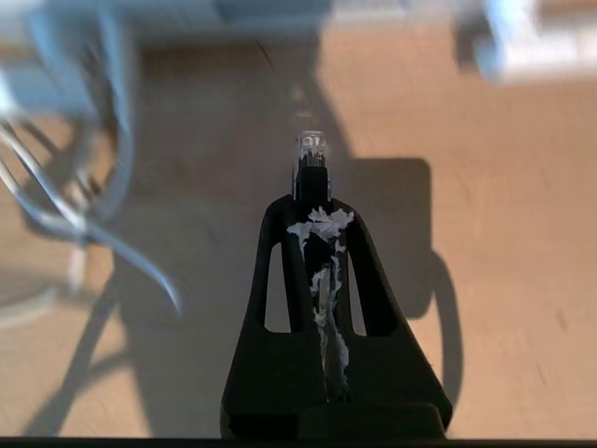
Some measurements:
* **point (135, 389) depth from viewpoint:** 15.0cm
* **point (177, 377) distance to camera:** 15.1cm
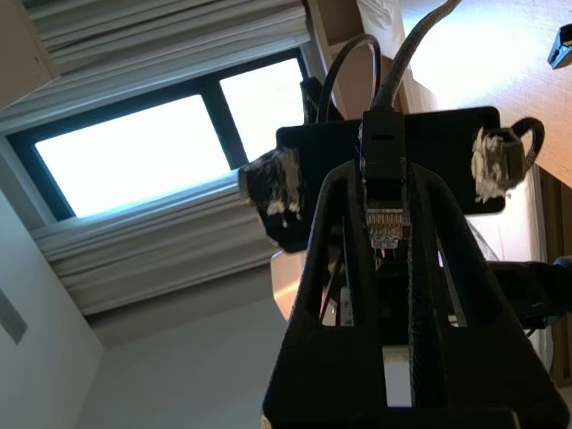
* **point (164, 240) depth from viewpoint:** 297.4cm
* **point (140, 191) distance to camera:** 299.2cm
